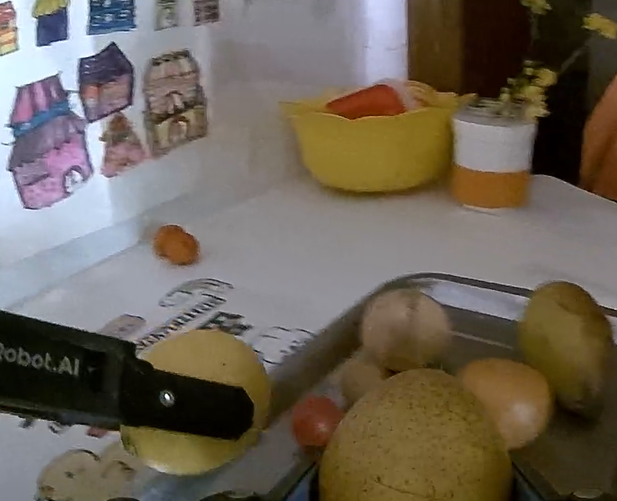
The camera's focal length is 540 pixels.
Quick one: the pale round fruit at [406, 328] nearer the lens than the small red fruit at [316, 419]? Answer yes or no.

no

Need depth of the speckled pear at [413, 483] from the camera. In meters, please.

Depth: 0.105 m.

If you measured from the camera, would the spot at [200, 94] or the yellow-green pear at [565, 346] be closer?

Pretty sure it's the yellow-green pear at [565, 346].

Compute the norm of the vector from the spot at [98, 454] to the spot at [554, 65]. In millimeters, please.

Roughly 812 mm in a straight line.

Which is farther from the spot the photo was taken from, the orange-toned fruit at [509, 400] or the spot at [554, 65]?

It would be the spot at [554, 65].

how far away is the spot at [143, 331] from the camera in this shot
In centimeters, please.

Approximately 38.4 cm.

